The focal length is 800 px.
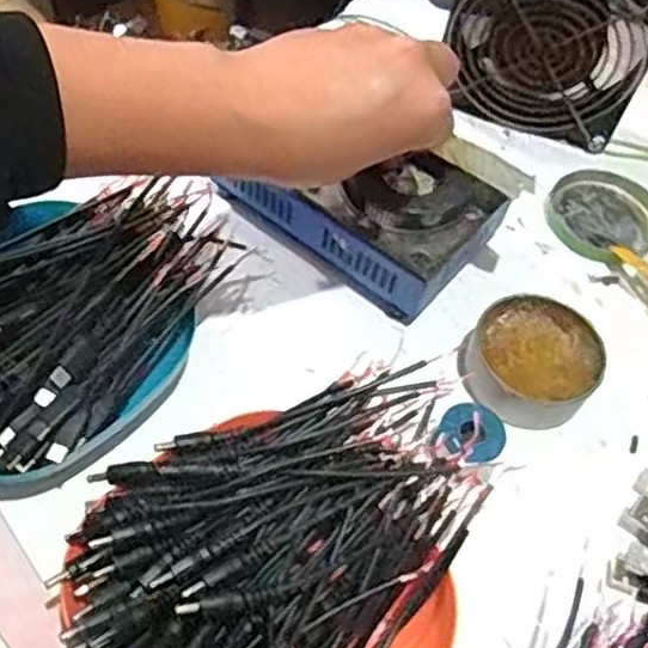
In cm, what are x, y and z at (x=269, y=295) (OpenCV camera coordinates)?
(-3.0, -1.5, 43.5)

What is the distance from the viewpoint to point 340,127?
31.8cm

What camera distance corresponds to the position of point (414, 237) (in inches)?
16.31

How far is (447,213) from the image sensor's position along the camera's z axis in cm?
42.0

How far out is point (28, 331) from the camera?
13.89 inches

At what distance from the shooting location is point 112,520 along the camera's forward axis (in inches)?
12.21

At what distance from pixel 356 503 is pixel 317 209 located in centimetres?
16.3

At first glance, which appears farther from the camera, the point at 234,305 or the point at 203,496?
the point at 234,305

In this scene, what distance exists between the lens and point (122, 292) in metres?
0.374

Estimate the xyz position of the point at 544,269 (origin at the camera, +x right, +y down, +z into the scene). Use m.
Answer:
(0.126, -0.031, 0.464)

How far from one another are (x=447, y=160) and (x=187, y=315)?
0.517ft

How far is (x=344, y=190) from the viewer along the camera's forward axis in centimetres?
41.7

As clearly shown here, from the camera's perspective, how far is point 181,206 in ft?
1.306

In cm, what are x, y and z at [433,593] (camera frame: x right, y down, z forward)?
(4.4, 10.9, 32.9)

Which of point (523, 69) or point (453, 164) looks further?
point (523, 69)

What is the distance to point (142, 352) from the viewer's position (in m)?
0.371

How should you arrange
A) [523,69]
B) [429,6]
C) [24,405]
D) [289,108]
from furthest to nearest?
[429,6] → [523,69] → [24,405] → [289,108]

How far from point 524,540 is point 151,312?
0.203 m

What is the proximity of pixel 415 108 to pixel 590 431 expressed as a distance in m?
0.187

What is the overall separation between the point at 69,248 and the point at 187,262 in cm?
5.7

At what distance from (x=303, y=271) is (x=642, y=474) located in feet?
0.653

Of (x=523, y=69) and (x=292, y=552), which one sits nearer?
(x=292, y=552)

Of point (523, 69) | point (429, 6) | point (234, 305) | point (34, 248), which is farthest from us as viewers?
point (429, 6)
